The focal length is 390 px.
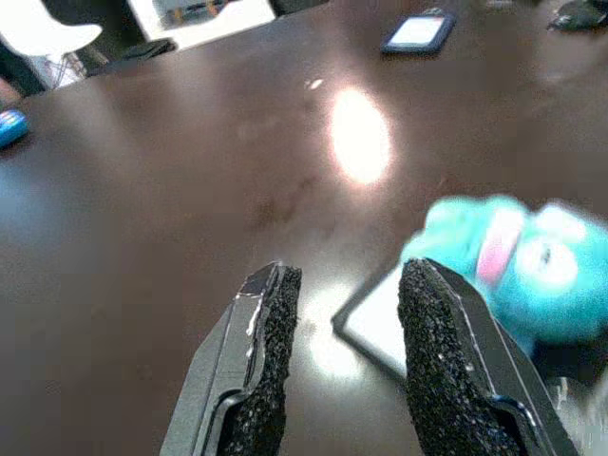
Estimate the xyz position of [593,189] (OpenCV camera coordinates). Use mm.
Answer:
(179, -23, 240)

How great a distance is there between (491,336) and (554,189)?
0.220m

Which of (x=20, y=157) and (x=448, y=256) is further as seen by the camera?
(x=20, y=157)

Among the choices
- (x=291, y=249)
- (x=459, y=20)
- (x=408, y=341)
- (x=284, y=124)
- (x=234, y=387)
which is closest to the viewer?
(x=234, y=387)

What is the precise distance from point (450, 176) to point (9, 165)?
0.514 m

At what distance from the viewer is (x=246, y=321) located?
0.078 metres

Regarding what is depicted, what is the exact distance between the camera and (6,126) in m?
0.523

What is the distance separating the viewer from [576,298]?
0.157 m

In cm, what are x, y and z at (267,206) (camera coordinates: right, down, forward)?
(-3.1, -1.6, 30.3)

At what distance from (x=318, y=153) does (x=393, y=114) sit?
3.27 inches

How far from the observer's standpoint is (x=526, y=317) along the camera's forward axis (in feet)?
0.539

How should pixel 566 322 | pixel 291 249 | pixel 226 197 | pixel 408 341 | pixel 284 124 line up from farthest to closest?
pixel 284 124 > pixel 226 197 > pixel 291 249 > pixel 566 322 > pixel 408 341

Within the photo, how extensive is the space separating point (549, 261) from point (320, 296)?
0.116 metres

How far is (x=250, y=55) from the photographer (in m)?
0.569

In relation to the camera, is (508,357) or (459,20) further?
(459,20)

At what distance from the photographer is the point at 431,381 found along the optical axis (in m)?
0.079

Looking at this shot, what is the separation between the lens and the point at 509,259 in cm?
16.5

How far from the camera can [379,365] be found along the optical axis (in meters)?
0.181

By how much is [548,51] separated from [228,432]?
1.474 ft

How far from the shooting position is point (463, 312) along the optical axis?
0.250ft

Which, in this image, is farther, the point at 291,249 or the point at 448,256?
the point at 291,249

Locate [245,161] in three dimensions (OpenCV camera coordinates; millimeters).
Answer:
(-58, -61, 359)

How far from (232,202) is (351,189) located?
0.321ft
